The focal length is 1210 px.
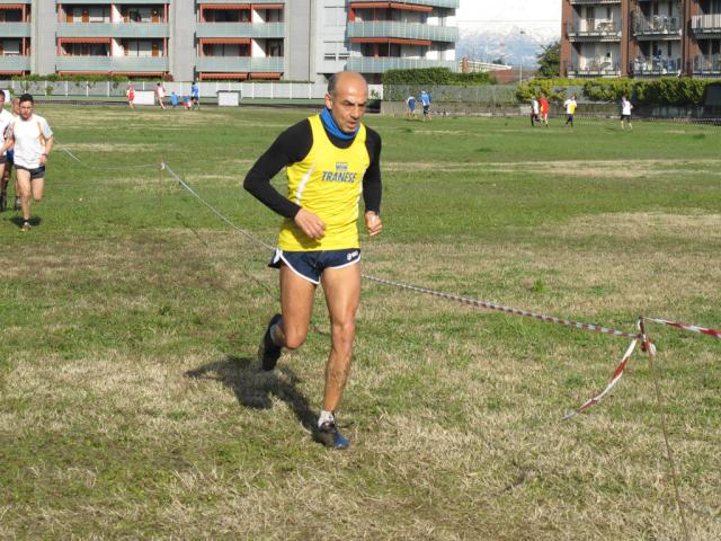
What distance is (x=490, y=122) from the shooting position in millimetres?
67812

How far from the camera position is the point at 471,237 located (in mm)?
17281

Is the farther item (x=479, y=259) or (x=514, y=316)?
(x=479, y=259)

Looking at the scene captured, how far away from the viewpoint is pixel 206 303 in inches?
452

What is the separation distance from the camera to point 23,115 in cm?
1689

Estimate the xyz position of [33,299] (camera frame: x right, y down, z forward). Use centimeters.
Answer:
(-313, 27, 1160)

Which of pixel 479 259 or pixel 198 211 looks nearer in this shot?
pixel 479 259

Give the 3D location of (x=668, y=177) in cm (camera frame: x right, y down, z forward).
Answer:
(730, -220, 2880)

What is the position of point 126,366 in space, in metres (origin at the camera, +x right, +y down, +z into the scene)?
(-1.69, 0.70, 8.78)

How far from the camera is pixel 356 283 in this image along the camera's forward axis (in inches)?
268

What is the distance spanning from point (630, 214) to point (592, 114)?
196ft

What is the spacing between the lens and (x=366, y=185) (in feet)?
23.5

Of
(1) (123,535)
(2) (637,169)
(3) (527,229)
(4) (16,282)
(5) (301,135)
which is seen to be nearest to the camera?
(1) (123,535)

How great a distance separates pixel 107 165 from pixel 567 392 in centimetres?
2421

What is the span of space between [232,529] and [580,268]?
9027 mm

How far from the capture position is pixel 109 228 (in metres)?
17.9

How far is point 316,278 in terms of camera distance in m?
6.91

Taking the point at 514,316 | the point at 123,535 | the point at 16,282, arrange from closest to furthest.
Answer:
the point at 123,535
the point at 514,316
the point at 16,282

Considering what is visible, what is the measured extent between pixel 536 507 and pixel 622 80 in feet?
252

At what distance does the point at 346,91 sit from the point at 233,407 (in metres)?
2.27

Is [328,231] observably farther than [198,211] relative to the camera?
No

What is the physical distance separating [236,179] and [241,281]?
13972mm

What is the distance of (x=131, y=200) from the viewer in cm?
2225
